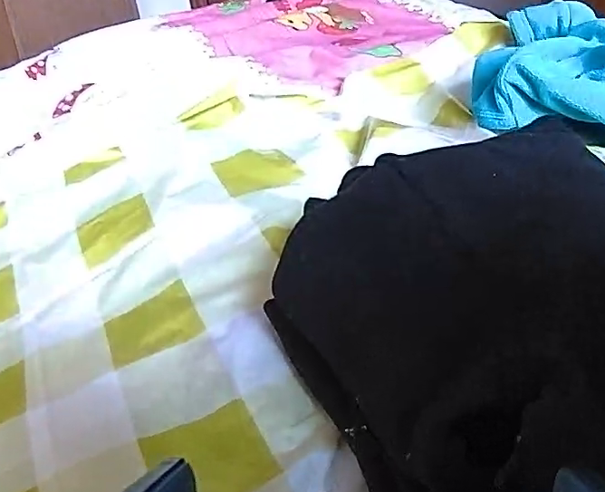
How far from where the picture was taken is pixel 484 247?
280 mm

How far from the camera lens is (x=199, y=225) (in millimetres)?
439

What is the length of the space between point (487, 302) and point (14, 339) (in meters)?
0.301

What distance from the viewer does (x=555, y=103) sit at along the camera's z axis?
455mm

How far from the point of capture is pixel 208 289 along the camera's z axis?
1.275 feet

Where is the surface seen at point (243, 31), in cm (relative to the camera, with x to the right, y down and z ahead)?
(-8.2, -28.4, 86.5)

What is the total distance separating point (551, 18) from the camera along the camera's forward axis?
1.872 ft

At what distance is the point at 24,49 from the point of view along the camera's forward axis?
6.734 ft

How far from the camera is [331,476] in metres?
0.267

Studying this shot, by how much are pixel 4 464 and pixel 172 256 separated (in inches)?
6.61

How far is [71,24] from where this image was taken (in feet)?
6.828

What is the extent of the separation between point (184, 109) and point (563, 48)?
0.314m

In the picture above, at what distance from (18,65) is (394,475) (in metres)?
1.100

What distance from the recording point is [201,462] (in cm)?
28.7

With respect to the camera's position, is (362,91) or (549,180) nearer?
(549,180)

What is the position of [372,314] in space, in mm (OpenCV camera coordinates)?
(27, 27, 264)

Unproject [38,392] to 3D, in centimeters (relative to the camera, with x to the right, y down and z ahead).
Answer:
(-14.9, 7.8, 35.3)

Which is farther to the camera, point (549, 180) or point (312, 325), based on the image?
point (549, 180)

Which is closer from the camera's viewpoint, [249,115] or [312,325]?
[312,325]

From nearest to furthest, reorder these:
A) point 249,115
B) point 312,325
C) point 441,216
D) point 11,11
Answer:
point 312,325 < point 441,216 < point 249,115 < point 11,11

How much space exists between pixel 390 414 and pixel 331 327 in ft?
0.170

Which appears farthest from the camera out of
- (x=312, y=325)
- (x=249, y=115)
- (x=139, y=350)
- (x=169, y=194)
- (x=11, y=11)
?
(x=11, y=11)

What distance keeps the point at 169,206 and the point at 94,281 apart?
74 mm
